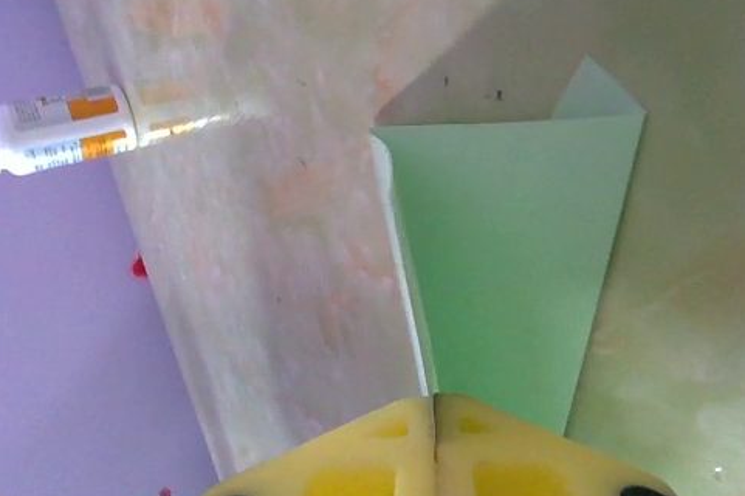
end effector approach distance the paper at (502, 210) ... 39 millimeters
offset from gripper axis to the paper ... right by 14 millimeters, up by 18 millimeters
